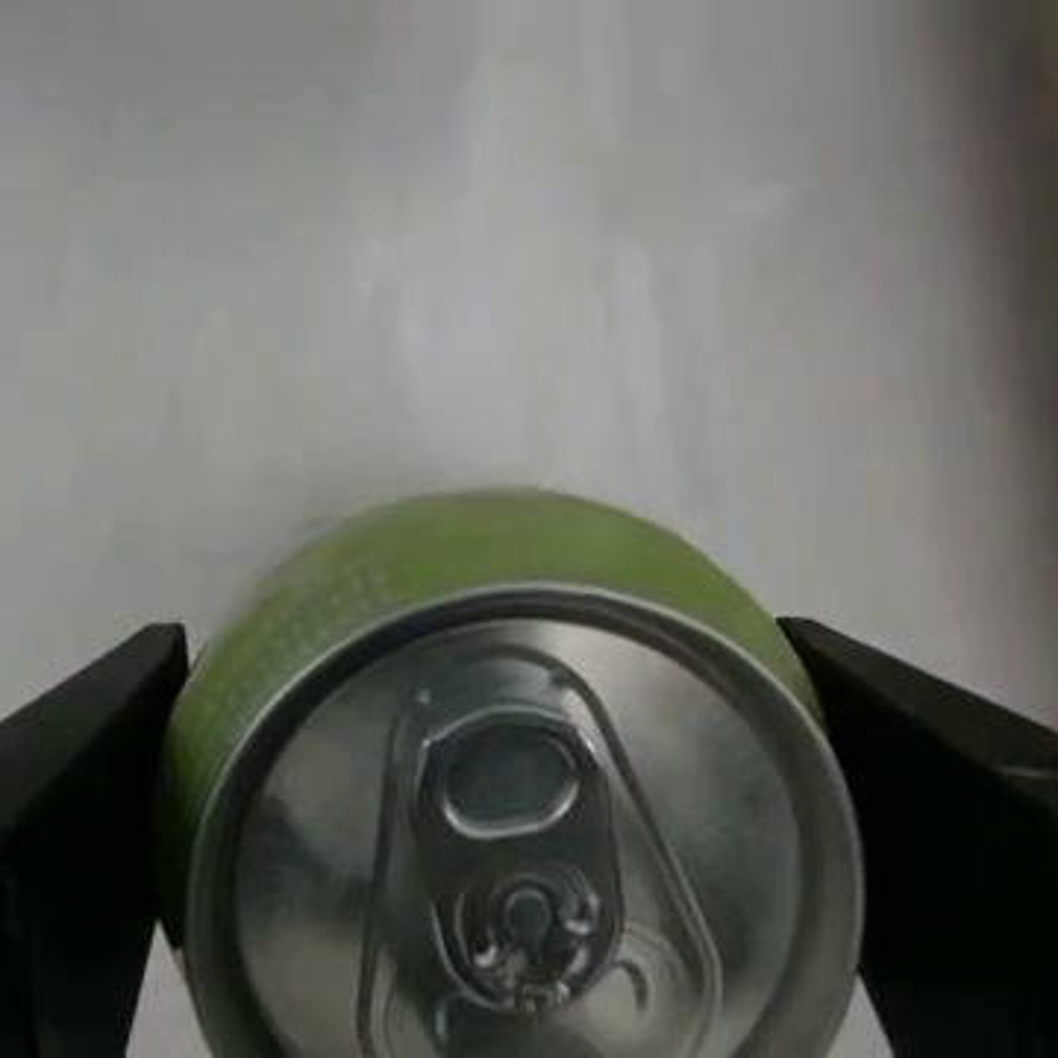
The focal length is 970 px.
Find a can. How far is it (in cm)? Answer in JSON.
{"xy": [509, 847], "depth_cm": 8.1}
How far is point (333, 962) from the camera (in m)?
0.08
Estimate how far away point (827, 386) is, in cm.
24.1
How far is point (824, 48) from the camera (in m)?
0.24
